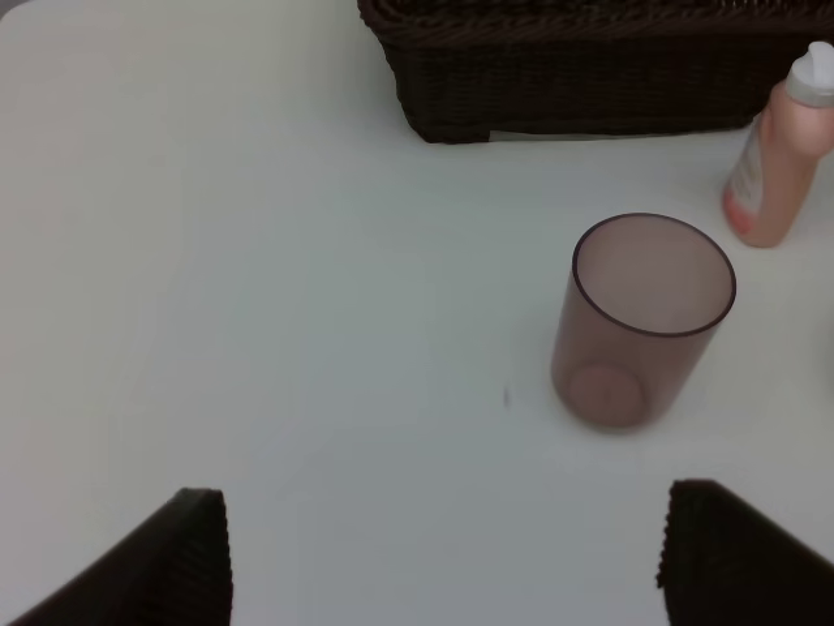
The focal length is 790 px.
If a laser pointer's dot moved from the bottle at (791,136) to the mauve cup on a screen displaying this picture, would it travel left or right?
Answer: Left.
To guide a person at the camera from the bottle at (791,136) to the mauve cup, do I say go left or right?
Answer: Left.
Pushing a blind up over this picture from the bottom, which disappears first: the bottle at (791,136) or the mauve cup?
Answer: The mauve cup.
